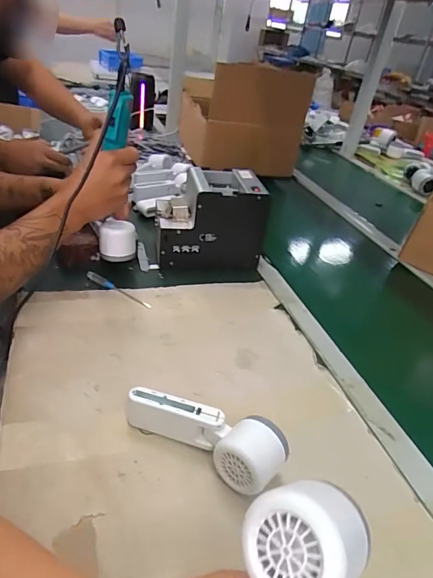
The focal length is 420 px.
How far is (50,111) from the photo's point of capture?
113.6 cm

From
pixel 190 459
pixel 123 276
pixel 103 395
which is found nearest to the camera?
pixel 190 459

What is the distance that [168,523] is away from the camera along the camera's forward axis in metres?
0.381

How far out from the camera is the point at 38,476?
382 mm

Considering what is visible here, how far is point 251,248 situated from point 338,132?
125.5cm

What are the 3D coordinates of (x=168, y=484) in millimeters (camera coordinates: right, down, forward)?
(-49, 195, 404)

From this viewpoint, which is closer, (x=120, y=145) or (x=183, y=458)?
(x=183, y=458)

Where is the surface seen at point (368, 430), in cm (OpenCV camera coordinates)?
(17.5, 16.6, 48.4)

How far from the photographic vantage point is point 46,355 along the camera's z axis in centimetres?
50.7

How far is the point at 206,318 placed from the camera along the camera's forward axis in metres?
0.622

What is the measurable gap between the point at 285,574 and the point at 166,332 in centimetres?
39.4

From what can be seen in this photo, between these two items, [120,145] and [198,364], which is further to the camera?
[120,145]

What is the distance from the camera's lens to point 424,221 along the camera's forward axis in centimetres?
84.6

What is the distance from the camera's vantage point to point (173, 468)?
41.3 cm

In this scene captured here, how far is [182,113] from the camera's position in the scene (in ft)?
3.980

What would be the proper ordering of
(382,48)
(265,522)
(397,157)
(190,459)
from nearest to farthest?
(265,522) < (190,459) < (382,48) < (397,157)

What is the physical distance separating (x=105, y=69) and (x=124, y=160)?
2.189m

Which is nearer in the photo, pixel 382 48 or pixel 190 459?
pixel 190 459

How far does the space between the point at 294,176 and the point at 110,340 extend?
0.943 metres

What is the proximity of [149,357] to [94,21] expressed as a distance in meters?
1.625

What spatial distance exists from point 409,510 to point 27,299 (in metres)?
0.540

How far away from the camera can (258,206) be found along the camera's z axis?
2.276 ft

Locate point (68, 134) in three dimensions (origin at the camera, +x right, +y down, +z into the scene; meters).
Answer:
(-0.472, -0.485, 1.317)
